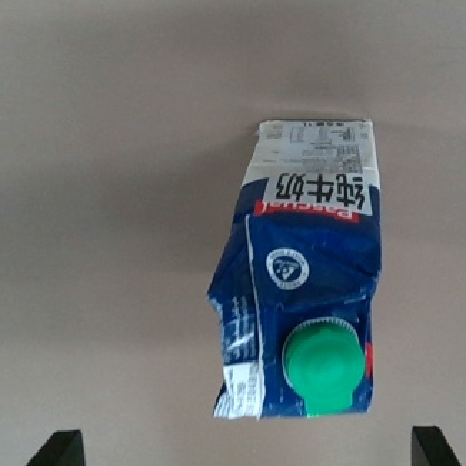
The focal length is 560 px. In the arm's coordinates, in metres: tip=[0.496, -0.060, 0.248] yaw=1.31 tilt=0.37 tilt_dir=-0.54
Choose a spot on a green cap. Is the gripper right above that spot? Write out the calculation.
Green cap: at (320, 353)
Spot straight below the gripper: (269, 330)
Gap right in the image ≈ 0.020 m
Gap up in the image ≈ -0.009 m
Image right, in the arm's axes = (cos(yaw), sin(yaw)) = (cos(1.31), sin(1.31)) = (0.258, 0.966)
Image up, in the arm's axes = (-sin(yaw), cos(yaw)) = (-0.966, 0.258)
Move = gap right × image right + gap up × image up = 0.020 × (0.258, 0.966) + (-0.009) × (-0.966, 0.258) = (0.014, 0.017) m
Goal = tip + move = (0.496, -0.060) + (0.014, 0.017) = (0.510, -0.043) m
Length of the move = √(0.014² + 0.017²) = 0.022 m
Lined up (within 0.02 m)? 0.022 ≥ 0.02, so no
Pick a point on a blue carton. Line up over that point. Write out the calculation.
Blue carton: at (292, 286)
Spot straight below the gripper: (269, 330)
Gap right in the image ≈ 0.007 m
Gap up in the image ≈ 0.012 m
Image right, in the arm's axes = (cos(yaw), sin(yaw)) = (cos(1.31), sin(1.31)) = (0.258, 0.966)
Image up, in the arm's axes = (-sin(yaw), cos(yaw)) = (-0.966, 0.258)
Move = gap right × image right + gap up × image up = 0.007 × (0.258, 0.966) + 0.012 × (-0.966, 0.258) = (-0.010, 0.010) m
Goal = tip + move = (0.496, -0.060) + (-0.010, 0.010) = (0.486, -0.050) m
Length of the move = √((-0.010)² + 0.010²) = 0.014 m
Lined up before moving (within 0.02 m)? 0.014 < 0.02, so yes
